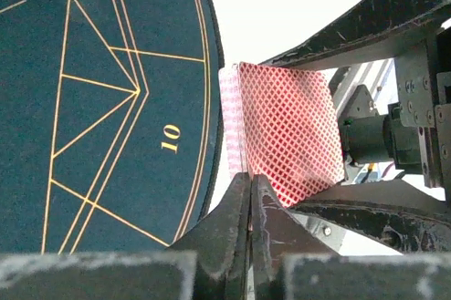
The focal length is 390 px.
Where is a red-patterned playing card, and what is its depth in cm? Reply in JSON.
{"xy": [281, 133], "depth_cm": 17.7}
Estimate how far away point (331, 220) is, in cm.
17.5
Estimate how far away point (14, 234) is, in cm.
23.7
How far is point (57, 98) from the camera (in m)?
0.265
